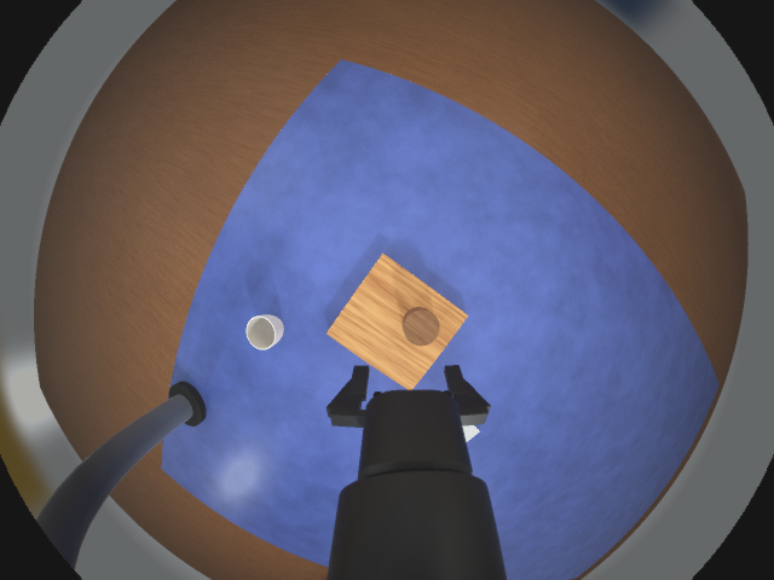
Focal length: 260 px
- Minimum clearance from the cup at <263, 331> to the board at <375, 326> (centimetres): 6.5 centimeters
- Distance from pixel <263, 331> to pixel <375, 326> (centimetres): 17.3 centimeters
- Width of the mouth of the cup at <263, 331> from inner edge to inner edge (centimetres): 4.4 centimeters
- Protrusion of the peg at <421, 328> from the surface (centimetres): 3.6 centimeters
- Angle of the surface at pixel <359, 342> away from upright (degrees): 90 deg
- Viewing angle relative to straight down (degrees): 2 deg
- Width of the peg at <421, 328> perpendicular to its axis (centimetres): 4.4 centimeters
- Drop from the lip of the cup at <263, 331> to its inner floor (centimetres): 3.9 centimeters
